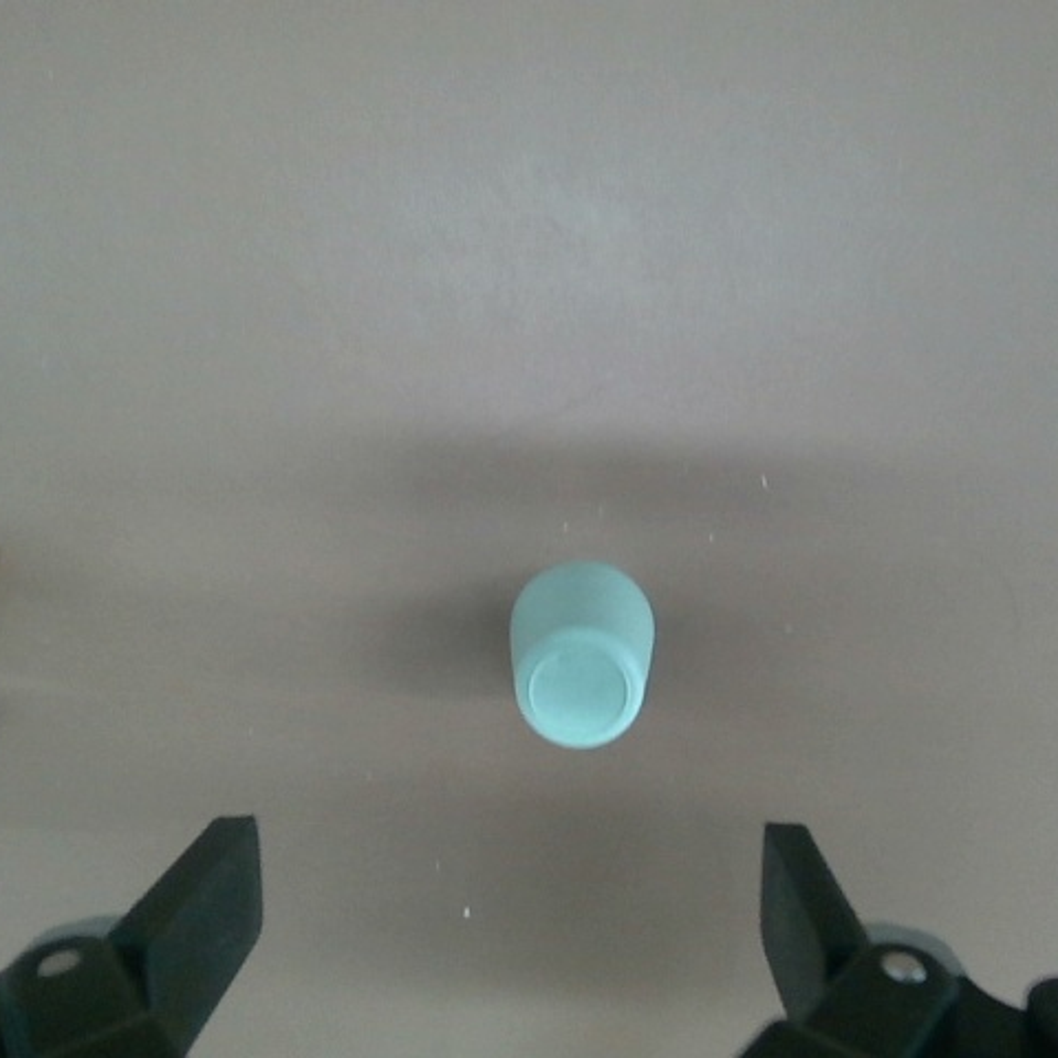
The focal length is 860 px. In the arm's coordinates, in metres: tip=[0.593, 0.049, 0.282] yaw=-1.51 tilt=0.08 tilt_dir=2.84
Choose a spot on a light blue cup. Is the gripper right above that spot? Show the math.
Light blue cup: pixel (583, 618)
Going straight down, the gripper lands at: (565, 543)
Offset right in the picture ≈ 0.010 m
Offset up in the picture ≈ -0.021 m
Picture right, in the arm's axes = (cos(yaw), sin(yaw)) = (cos(-1.51), sin(-1.51)) = (0.061, -0.998)
Picture up, in the arm's axes = (-sin(yaw), cos(yaw)) = (0.998, 0.061)
Move = offset right × picture right + offset up × picture up = 0.010 × (0.061, -0.998) + (-0.021) × (0.998, 0.061) = (-0.020, -0.011) m
New position = tip + move = (0.593, 0.049) + (-0.020, -0.011) = (0.573, 0.038) m
Length of the move = √((-0.020)² + (-0.011)²) = 0.023 m
Lined up (within 0.02 m)? 0.023 ≥ 0.02, so no
